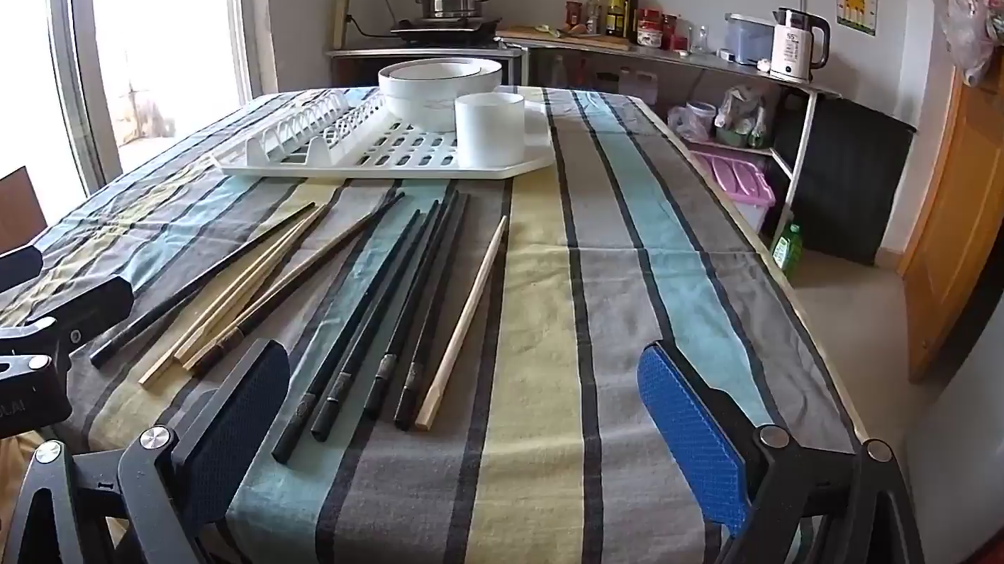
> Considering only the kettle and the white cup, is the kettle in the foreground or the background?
The background.
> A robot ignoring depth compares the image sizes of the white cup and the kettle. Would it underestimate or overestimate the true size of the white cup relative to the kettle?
Overestimate.
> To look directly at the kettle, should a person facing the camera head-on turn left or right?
Left.
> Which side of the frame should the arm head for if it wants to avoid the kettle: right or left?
Left.
